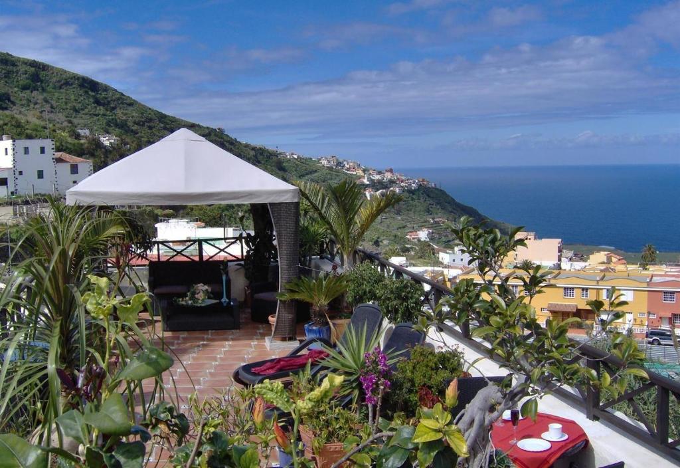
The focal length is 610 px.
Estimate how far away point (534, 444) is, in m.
3.217
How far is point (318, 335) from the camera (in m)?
6.387
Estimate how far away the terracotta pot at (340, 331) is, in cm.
614.5
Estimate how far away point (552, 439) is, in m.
3.264
